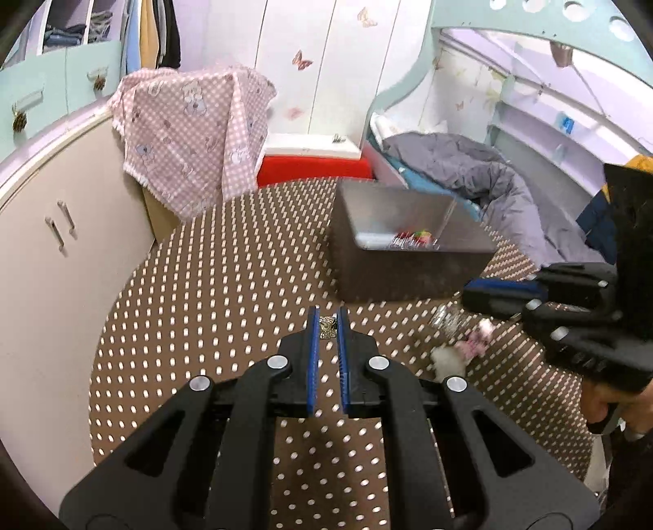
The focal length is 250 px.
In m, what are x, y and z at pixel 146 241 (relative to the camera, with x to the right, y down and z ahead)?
(-0.831, -0.049, 0.939)

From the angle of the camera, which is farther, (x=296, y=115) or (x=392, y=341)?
(x=296, y=115)

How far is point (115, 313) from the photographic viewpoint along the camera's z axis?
0.15m

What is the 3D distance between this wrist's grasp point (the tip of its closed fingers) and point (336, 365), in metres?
0.06

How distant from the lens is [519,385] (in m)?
0.16

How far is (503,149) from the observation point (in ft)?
5.30

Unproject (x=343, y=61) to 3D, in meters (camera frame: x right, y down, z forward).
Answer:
(0.094, -1.175, 1.221)

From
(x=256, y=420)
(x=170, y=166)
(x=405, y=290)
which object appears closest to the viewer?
(x=256, y=420)

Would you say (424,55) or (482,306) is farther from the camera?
(424,55)

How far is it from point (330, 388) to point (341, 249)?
0.11 meters

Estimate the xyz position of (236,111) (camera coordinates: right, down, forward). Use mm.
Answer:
(-302, -465, 702)

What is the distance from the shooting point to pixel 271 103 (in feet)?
4.37

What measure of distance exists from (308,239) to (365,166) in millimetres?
1254

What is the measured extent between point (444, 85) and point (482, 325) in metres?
1.87

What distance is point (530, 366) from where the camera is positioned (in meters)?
0.18

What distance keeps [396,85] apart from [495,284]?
1.70 meters

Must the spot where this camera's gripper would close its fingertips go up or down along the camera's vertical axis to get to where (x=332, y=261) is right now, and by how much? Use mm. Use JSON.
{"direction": "up", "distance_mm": 26}

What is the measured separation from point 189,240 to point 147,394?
16.1 cm

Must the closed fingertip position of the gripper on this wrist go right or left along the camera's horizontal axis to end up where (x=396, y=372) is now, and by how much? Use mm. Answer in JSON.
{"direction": "right", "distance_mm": 23}

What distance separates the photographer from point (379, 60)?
1.24m

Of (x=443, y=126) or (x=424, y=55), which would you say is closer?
(x=424, y=55)

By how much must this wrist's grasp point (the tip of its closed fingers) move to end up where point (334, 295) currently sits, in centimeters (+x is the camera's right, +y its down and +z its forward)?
(0.6, 0.3, 8.7)

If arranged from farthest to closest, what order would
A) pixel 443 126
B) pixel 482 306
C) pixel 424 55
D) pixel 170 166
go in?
pixel 443 126 → pixel 424 55 → pixel 170 166 → pixel 482 306

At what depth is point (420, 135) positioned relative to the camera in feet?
4.52

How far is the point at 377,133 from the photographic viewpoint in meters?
1.42

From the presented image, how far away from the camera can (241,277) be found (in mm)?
214

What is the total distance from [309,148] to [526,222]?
1.13m
